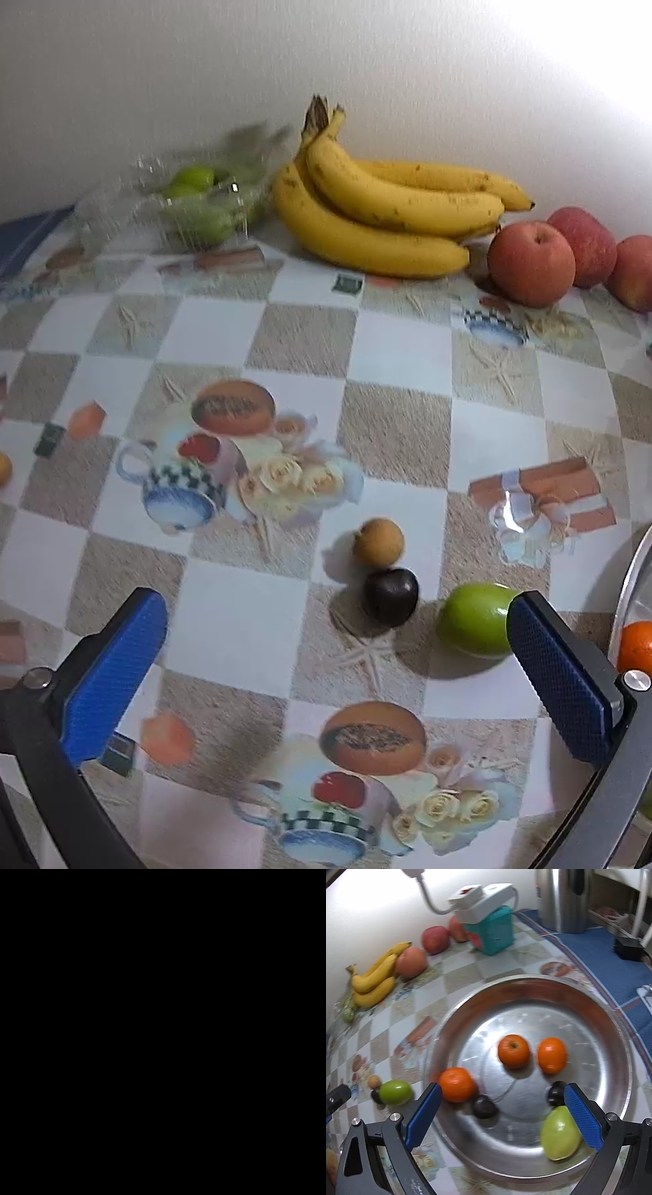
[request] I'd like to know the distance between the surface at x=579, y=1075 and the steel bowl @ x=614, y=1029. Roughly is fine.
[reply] 3 inches
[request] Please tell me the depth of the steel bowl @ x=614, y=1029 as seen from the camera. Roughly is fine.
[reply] 5 inches
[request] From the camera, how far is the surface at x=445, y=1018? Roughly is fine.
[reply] 8 inches
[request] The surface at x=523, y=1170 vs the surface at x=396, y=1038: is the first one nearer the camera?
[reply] Yes
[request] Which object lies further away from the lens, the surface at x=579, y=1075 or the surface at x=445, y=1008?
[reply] The surface at x=445, y=1008
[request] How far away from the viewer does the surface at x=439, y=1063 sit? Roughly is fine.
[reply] 7 inches
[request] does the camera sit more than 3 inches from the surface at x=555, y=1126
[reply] Yes
